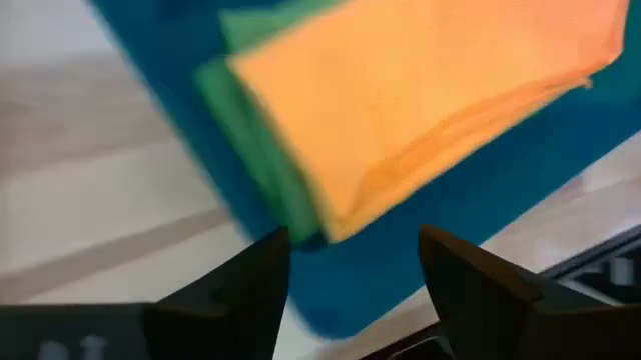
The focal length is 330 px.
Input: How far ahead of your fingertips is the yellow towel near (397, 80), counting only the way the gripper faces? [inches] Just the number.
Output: 2.3
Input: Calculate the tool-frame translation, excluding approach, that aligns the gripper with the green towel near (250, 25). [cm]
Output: left by 4.2 / up by 7.2
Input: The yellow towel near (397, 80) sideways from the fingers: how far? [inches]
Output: right by 0.9
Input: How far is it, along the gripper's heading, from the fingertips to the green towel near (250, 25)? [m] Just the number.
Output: 0.060
